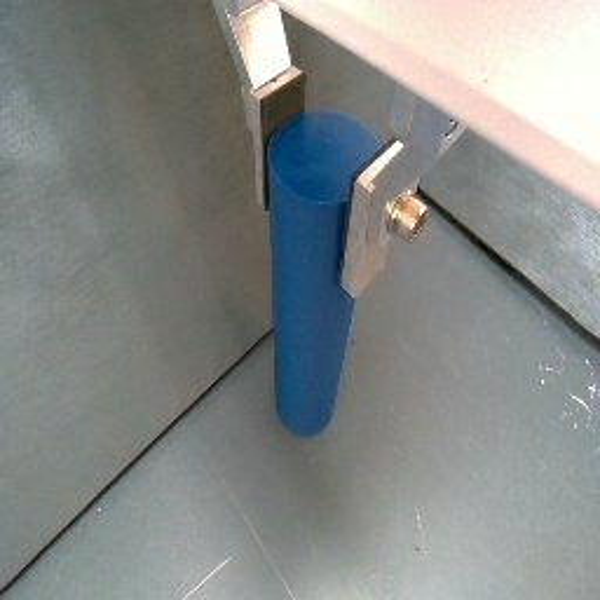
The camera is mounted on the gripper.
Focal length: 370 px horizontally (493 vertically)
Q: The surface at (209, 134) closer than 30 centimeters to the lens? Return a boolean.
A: True
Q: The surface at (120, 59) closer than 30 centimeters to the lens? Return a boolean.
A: True
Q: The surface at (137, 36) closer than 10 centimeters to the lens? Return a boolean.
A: False
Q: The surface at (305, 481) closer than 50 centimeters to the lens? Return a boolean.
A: True
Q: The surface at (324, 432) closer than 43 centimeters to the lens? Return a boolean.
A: True
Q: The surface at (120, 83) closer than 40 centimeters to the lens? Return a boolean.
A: True
